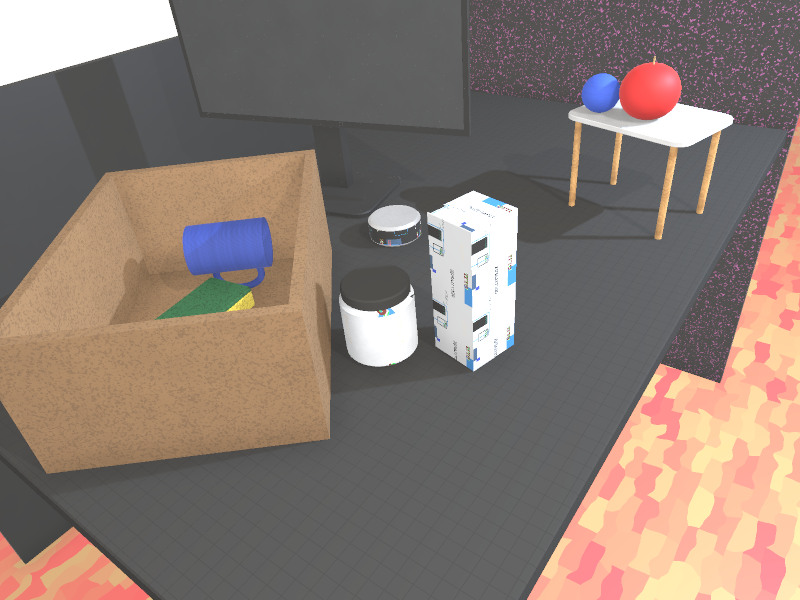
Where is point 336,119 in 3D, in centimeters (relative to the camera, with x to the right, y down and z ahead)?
(-11.0, -31.3, 106.1)

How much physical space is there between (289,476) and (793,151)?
2.928 meters

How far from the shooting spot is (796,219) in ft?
7.363

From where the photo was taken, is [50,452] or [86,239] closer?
[50,452]

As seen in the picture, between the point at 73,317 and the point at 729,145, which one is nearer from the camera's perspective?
the point at 73,317

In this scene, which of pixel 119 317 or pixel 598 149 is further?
pixel 598 149

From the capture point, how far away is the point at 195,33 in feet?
3.539

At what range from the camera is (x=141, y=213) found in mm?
903

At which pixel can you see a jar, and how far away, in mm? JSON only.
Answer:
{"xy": [378, 314], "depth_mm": 692}

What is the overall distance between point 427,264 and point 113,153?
73.0cm

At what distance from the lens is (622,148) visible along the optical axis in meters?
1.216

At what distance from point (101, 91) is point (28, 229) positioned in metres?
0.296

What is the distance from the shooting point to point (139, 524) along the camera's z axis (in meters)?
0.585

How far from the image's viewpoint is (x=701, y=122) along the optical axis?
878 millimetres

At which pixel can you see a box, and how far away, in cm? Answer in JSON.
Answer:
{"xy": [473, 277], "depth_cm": 64.6}

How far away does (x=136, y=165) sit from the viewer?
127.8cm

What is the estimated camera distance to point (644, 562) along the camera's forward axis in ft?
4.008

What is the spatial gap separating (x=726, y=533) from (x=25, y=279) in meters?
1.327

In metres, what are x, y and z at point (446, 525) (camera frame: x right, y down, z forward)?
(0.042, 0.205, 0.556)
